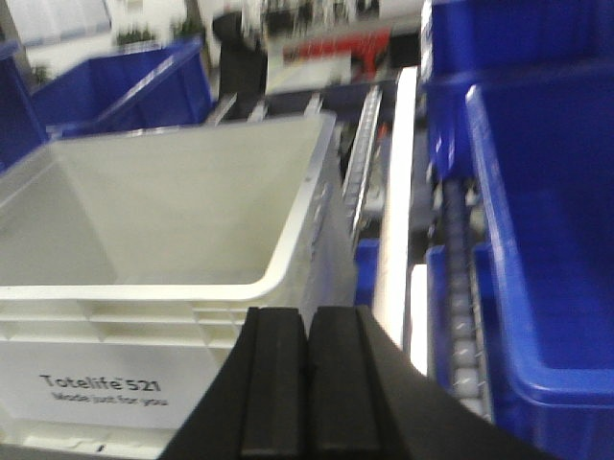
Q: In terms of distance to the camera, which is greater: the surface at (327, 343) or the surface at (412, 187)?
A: The surface at (412, 187).
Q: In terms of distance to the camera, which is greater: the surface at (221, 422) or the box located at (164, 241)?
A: The box located at (164, 241).
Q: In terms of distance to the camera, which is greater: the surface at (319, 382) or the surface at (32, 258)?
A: The surface at (32, 258).
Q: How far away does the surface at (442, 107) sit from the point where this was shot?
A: 71.9 cm.
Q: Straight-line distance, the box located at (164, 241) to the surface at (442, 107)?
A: 45.5 cm.
